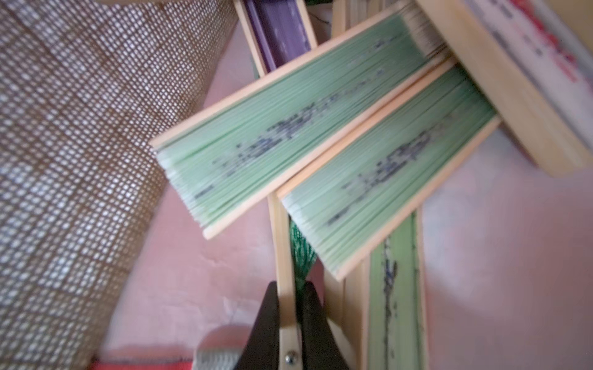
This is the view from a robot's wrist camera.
Prompt: distance the folding fan seen at (282, 256) and the surface at (118, 167)
I need it in m. Digits only.
Response: 0.083

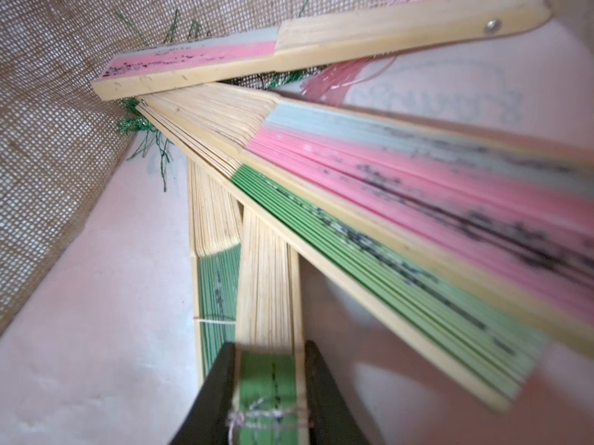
Prompt: distance the surface at (223, 67) and the surface at (168, 45)
I need it in m. Digits only.
Response: 0.053

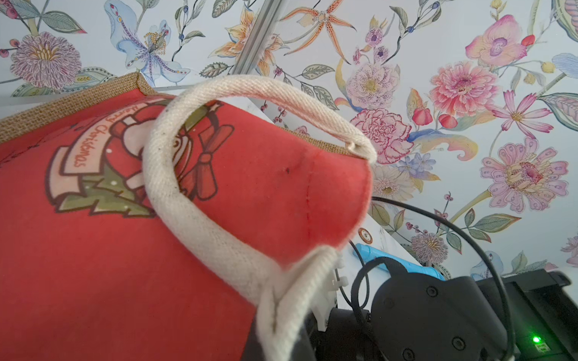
Prompt: distance the surface at (559, 169) and the white handle seen at (162, 173)
I need it in m. Digits only.
Response: 0.742

